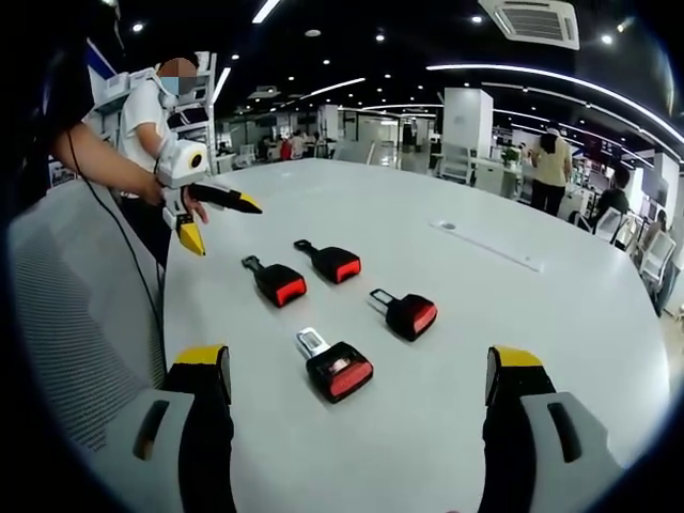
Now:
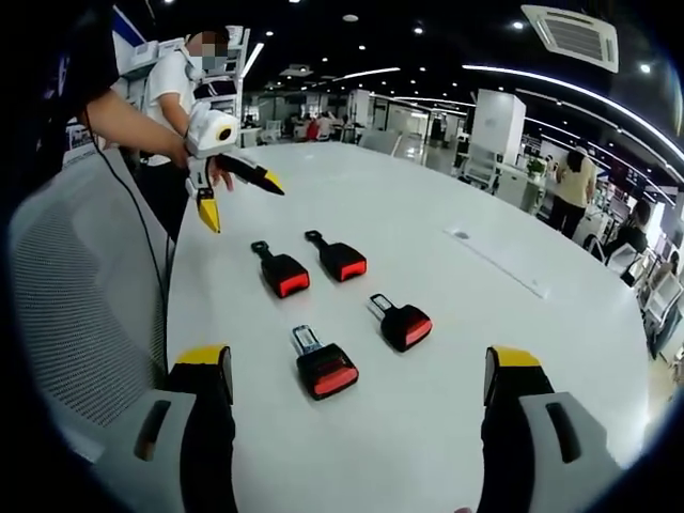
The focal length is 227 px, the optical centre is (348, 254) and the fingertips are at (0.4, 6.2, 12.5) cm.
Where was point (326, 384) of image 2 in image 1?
[340, 384]
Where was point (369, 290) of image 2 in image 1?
[366, 287]
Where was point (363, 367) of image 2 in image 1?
[375, 360]
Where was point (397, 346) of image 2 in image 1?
[405, 336]
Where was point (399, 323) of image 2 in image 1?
[403, 312]
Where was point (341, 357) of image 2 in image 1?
[352, 353]
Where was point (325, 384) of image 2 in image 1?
[339, 383]
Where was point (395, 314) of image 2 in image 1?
[398, 306]
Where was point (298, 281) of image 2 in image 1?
[295, 287]
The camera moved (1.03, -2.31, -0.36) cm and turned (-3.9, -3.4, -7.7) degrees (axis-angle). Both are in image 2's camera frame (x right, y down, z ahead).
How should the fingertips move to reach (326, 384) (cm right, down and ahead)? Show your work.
Same point in image 1: (340, 384)
Lens distortion: too large to triangulate
Estimated depth ≈ 18.8 cm
Right of the camera ≈ -2.1 cm
Down from the camera ≈ 12.2 cm
From the fingertips = (right, down, depth) - fingertips = (-2.1, 12.2, 18.8) - (0.4, 6.2, 12.5) = (-2.5, 6.0, 6.3) cm
Would closing now pinch that exact spot? no
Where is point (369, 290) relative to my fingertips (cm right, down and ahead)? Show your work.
Same point in image 1: (366, 287)
Lens distortion: small
Without the rotation = (366, 287) rotated by (3.9, 3.4, 7.7) degrees = (376, 275)
Shift in y = 275 - 290 = -15 px
Pixels from centre = 275 - 254 = 21 px
Depth = (focal length * move down - pixels from centre * move ahead) / shift = (227 * (-2.31) - 21 * (-0.36)) / (-15) = (-524.37 - (-7.56)) / (-15) = -516.81 / (-15) = 34.5 cm
Right of the camera = (x - centre x) * depth / focal length = (369 - 348) * 34.5 / 227 = 3.2 cm
Down from the camera = (y - centre y) * depth / focal length = (290 - 254) * 34.5 / 227 = 5.5 cm
From the fingertips = (right, down, depth) - fingertips = (3.2, 5.5, 34.5) - (0.4, 6.2, 12.5) = (2.8, -0.7, 22.0) cm
Would closing now pinch that exact spot? no
